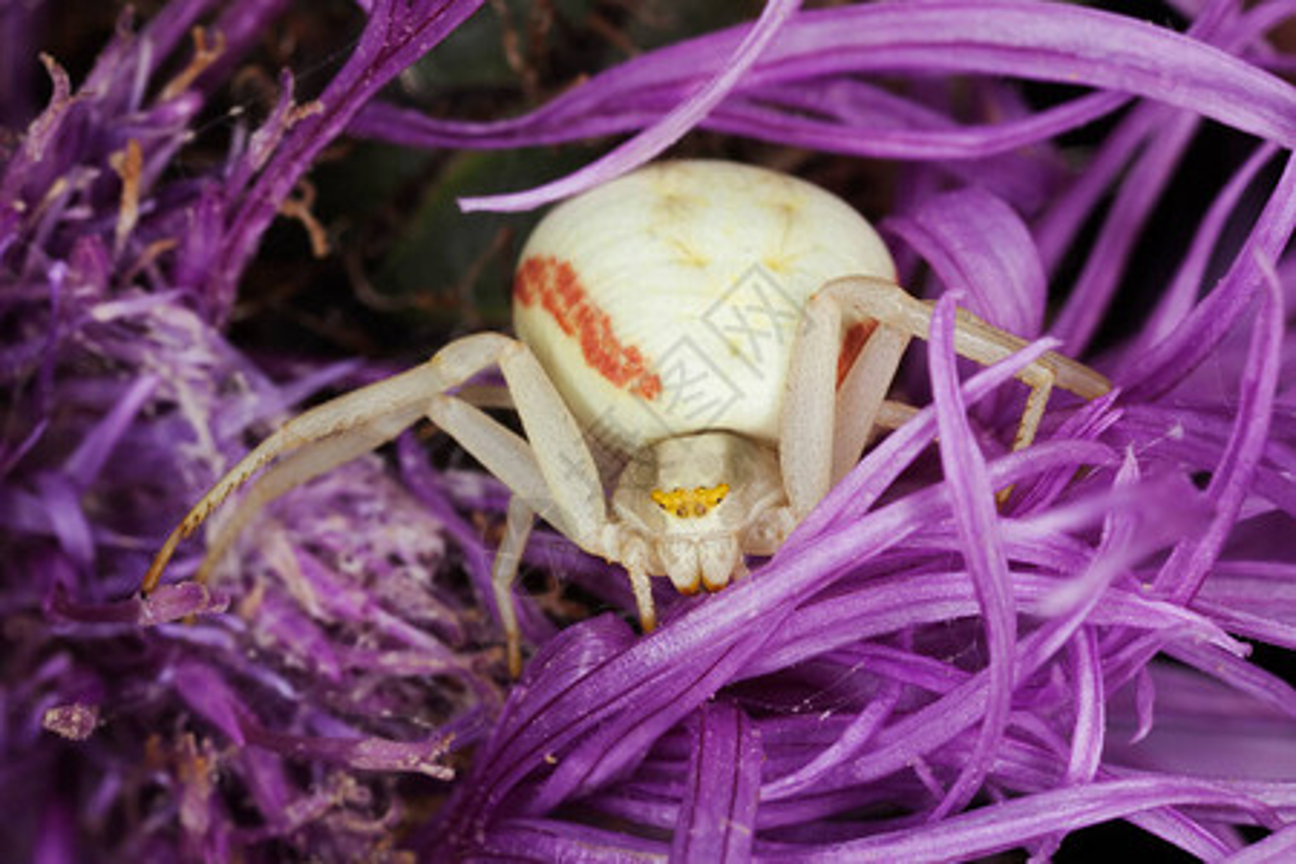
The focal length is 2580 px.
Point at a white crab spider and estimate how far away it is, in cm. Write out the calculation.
Pixel: (663, 378)
Edges: (145, 577), (1087, 370)
Size in the image = √((1087 − 145)² + (577 − 370)²) = 964 px
Real size ≈ 1.6 cm
Distance from the camera = focal length × real size / size in the image = 2580 × 1.6 / 964 = 4.3 cm
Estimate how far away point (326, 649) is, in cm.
4.4
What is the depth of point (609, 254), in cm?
4.2
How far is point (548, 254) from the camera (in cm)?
4.3
